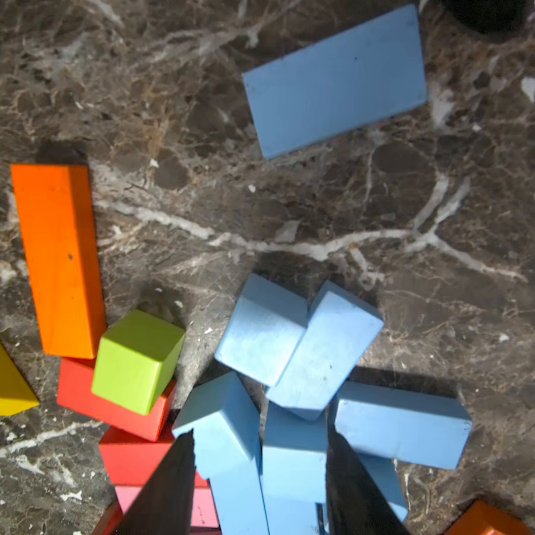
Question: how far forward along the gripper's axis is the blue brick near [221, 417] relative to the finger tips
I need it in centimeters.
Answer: Still 3.2 centimeters.

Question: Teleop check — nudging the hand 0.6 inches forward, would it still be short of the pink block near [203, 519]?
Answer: Yes

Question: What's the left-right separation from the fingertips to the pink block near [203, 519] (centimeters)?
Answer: Best guess: 3.3 centimeters to the left.

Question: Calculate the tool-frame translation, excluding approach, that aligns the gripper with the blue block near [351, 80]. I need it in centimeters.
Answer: It's 3.3 centimeters to the right and 9.8 centimeters up.

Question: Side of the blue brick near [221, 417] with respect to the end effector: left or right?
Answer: I'd say left.

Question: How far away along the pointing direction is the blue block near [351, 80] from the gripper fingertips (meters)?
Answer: Roughly 0.062 meters.

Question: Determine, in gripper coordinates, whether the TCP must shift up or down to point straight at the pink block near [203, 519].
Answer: For pointing at the pink block near [203, 519], the required vertical shift in the gripper's own frame is down.

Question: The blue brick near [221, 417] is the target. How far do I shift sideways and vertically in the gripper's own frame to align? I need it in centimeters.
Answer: Aligning the claw with the blue brick near [221, 417] in the gripper frame takes 1.7 centimeters to the left and 2.7 centimeters down.

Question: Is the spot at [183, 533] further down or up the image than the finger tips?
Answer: In the image, the spot at [183, 533] appears further down.

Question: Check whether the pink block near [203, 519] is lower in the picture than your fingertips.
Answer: Yes.

